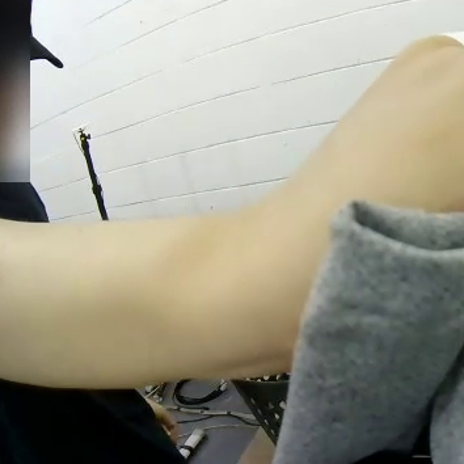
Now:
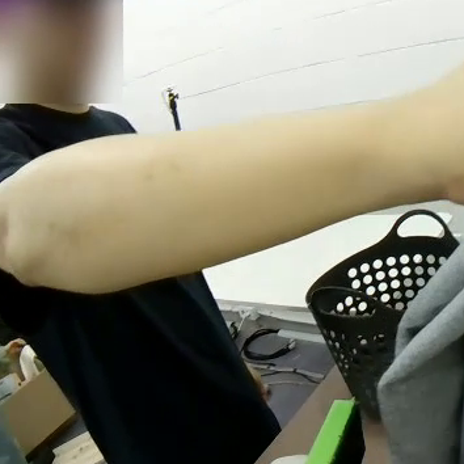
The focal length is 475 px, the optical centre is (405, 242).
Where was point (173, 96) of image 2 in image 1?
[85, 136]
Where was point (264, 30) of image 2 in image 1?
[174, 63]
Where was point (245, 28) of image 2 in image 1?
[155, 61]
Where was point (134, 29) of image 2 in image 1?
[46, 67]
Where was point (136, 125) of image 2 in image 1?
[52, 167]
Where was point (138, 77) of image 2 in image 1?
[51, 117]
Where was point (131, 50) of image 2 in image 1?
[44, 89]
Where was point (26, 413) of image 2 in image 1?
out of view
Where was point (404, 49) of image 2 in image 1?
[316, 76]
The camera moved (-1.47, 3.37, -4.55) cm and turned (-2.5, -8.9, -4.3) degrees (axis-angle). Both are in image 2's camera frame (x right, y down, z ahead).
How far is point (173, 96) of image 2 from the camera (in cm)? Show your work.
Same point in image 1: (85, 136)
Lens distortion: too large to triangulate
Depth by eye ~ 168.9 cm
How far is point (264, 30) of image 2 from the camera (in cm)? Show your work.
Same point in image 1: (174, 63)
Lens distortion: too large to triangulate
Depth by eye ~ 187.4 cm
